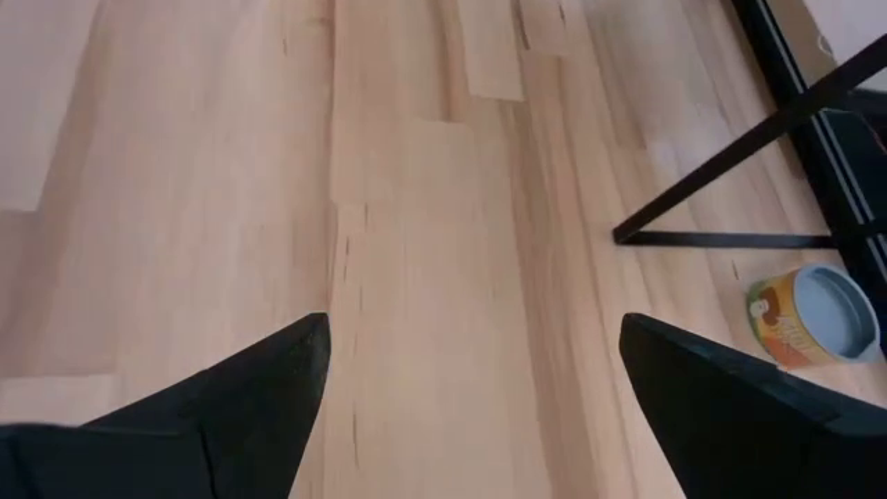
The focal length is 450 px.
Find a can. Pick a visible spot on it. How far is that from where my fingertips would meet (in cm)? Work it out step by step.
Where the fingertips would meet: pixel (483, 330), depth ≈ 10.9 cm
Can: pixel (811, 312), depth ≈ 28.2 cm
Ahead = object depth - fingertip depth = 28.2 - 10.9 = 17.3 cm
Right of the fingertips ≈ 22.6 cm
Down from the fingertips ≈ 1.9 cm
Total distance = √(ahead² + right² + down²) = √(17.3² + 22.6² + 1.9²) = 28.5 cm
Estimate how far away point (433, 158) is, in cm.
28.4
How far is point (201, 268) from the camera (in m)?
0.22
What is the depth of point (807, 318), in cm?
27.9
